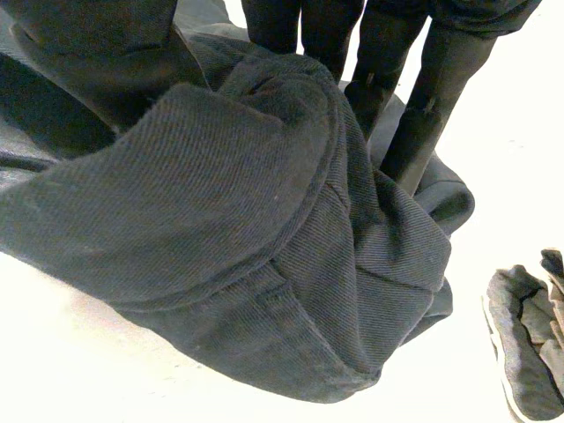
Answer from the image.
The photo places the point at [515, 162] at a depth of 574 millimetres.
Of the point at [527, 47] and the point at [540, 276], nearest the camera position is the point at [540, 276].
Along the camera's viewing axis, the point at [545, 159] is 555 millimetres out.
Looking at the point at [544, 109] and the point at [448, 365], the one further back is the point at [544, 109].
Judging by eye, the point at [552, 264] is 311 millimetres from the camera.
